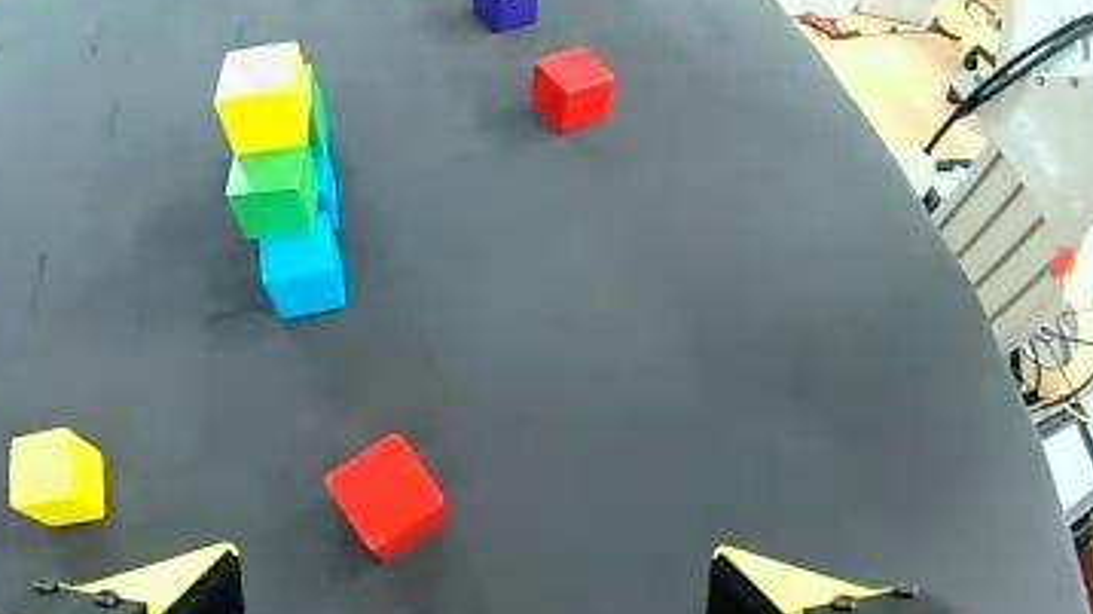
Operator: Planning a pinch grasp on the blue cube at <303, 276>: how wide is it?
(A) 3.2cm
(B) 6.8cm
Robot: A
Operator: Teleop here, how wide is the red cube at <386, 490> so I can set the jaws?
(A) 1.5cm
(B) 3.0cm
(C) 5.8cm
(D) 11.4cm
Robot: B
Operator: What's the 3D distance the blue cube at <303, 276> to the yellow cube at <53, 462>?
(A) 12.6cm
(B) 26.1cm
Robot: A
